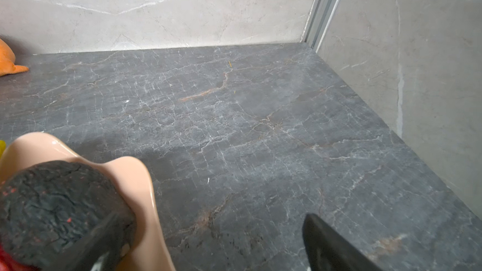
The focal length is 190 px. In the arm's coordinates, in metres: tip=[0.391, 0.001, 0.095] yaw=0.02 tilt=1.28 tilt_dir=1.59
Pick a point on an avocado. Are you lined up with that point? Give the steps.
Avocado: at (55, 208)
Where the gripper would land, going straight down: (214, 262)
Gap right in the image: about -0.088 m
Gap up in the image: about 0.006 m
Image right, in the arm's axes = (cos(yaw), sin(yaw)) = (cos(0.02), sin(0.02)) = (1.000, 0.020)
Image up, in the arm's axes = (-sin(yaw), cos(yaw)) = (-0.020, 1.000)
Move = gap right * image right + gap up * image up = -0.088 * (1.000, 0.020) + 0.006 * (-0.020, 1.000) = (-0.088, 0.004) m
New position = tip + move = (0.391, 0.001) + (-0.088, 0.004) = (0.303, 0.005) m
Length of the move = sqrt((-0.088)^2 + 0.004^2) = 0.088 m
Lined up (within 0.02 m)? 0.088 >= 0.02, so no
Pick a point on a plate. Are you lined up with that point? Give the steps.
Plate: at (138, 179)
Where the gripper would land, going straight down: (214, 262)
Gap right in the image: about -0.056 m
Gap up in the image: about 0.032 m
Image right, in the arm's axes = (cos(yaw), sin(yaw)) = (cos(0.02), sin(0.02)) = (1.000, 0.020)
Image up, in the arm's axes = (-sin(yaw), cos(yaw)) = (-0.020, 1.000)
Move = gap right * image right + gap up * image up = -0.056 * (1.000, 0.020) + 0.032 * (-0.020, 1.000) = (-0.057, 0.031) m
New position = tip + move = (0.391, 0.001) + (-0.057, 0.031) = (0.334, 0.032) m
Length of the move = sqrt((-0.057)^2 + 0.031^2) = 0.065 m
Lined up (within 0.02 m)? 0.065 >= 0.02, so no
